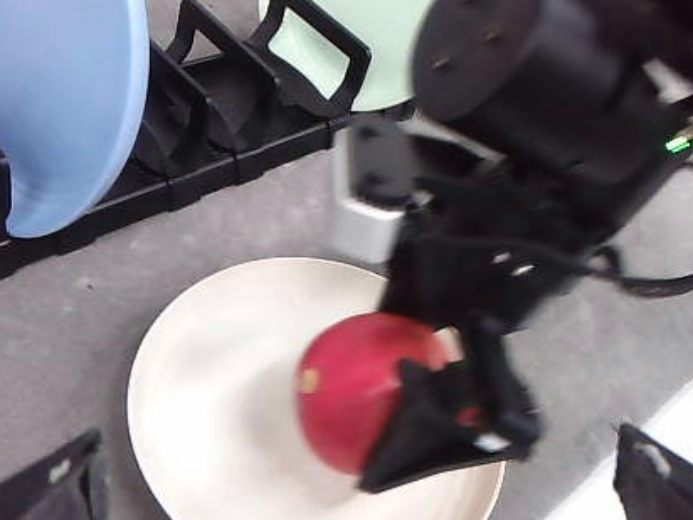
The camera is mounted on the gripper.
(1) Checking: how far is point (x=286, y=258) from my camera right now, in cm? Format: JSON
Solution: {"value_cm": 46.8}
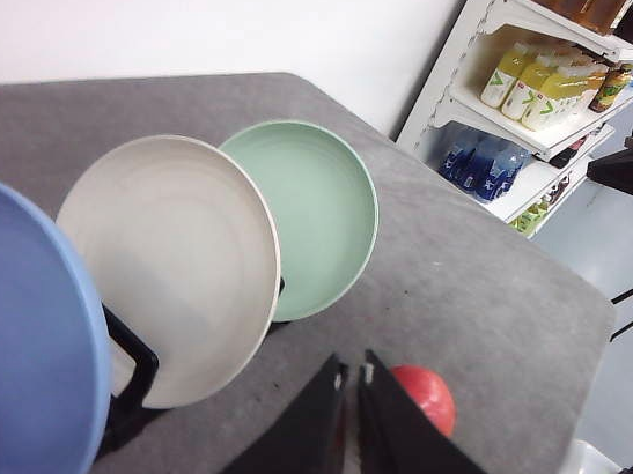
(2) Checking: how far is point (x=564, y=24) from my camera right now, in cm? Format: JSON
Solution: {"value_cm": 138.2}
